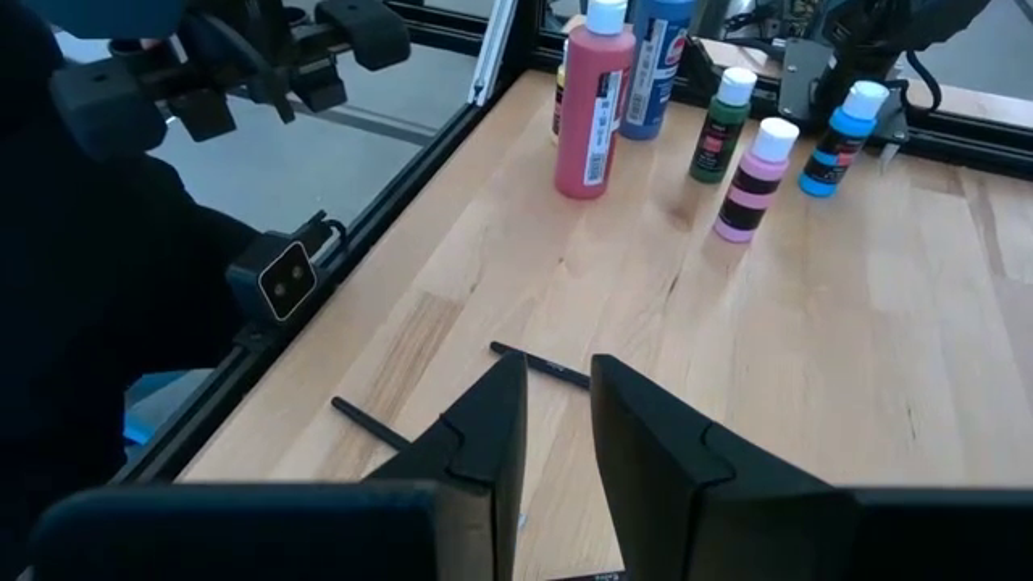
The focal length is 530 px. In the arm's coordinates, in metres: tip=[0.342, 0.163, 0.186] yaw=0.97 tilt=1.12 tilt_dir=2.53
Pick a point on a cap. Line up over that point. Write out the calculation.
Cap: pixel (777, 136)
Spot straight below the gripper: below the image
Error right in the image ~ 0.180 m
Error up in the image ~ 0.274 m
Image right, in the arm's axes = (cos(yaw), sin(yaw)) = (cos(0.97), sin(0.97)) = (0.565, 0.825)
Image up, in the arm's axes = (-sin(yaw), cos(yaw)) = (-0.825, 0.565)
Move = error right * image right + error up * image up = 0.180 * (0.565, 0.825) + 0.274 * (-0.825, 0.565) = (-0.124, 0.303) m
Target = tip + move = (0.342, 0.163) + (-0.124, 0.303) = (0.218, 0.466) m
Distance to move = sqrt((-0.124)**2 + 0.303**2) = 0.327 m
Lined up to begin with (within 0.02 m)? 0.327 >= 0.02, so no
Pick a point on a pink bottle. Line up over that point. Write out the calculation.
Pink bottle: pixel (601, 50)
Spot straight below the gripper: below the image
Error right in the image ~ 0.052 m
Error up in the image ~ 0.318 m
Image right, in the arm's axes = (cos(yaw), sin(yaw)) = (cos(0.97), sin(0.97)) = (0.565, 0.825)
Image up, in the arm's axes = (-sin(yaw), cos(yaw)) = (-0.825, 0.565)
Move = error right * image right + error up * image up = 0.052 * (0.565, 0.825) + 0.318 * (-0.825, 0.565) = (-0.233, 0.223) m
Target = tip + move = (0.342, 0.163) + (-0.233, 0.223) = (0.109, 0.386) m
Distance to move = sqrt((-0.233)**2 + 0.223**2) = 0.323 m
Lined up to begin with (within 0.02 m)? 0.323 >= 0.02, so no
